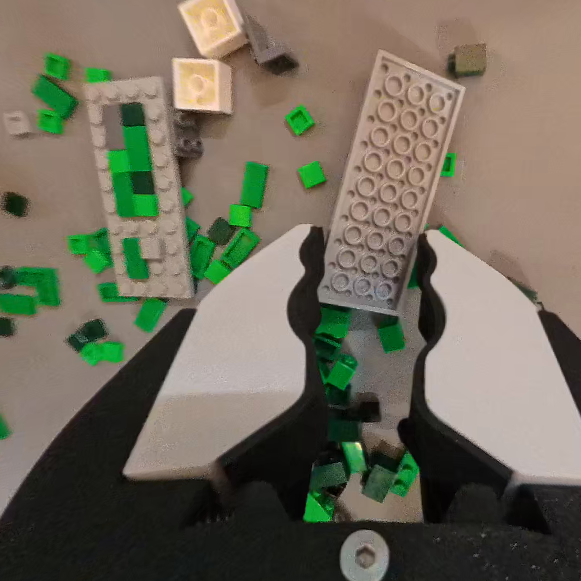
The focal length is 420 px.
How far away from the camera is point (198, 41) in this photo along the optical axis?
0.14m

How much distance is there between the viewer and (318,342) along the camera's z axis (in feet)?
0.55

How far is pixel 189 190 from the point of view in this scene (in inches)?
6.79

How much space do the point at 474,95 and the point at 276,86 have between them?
7.0 centimetres

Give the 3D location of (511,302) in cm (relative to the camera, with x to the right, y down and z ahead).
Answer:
(5.0, 0.3, 8.8)

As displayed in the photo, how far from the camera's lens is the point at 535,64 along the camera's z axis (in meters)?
0.12

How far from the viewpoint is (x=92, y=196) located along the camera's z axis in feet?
0.61

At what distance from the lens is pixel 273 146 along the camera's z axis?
157 mm

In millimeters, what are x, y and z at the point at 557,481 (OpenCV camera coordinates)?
(39, 28, 57)

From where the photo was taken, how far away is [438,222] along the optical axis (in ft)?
0.47

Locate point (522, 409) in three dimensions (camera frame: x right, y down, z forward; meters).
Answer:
(0.039, 0.020, 0.066)

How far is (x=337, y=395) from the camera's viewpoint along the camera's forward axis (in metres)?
0.17

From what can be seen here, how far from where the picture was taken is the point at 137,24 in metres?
0.16
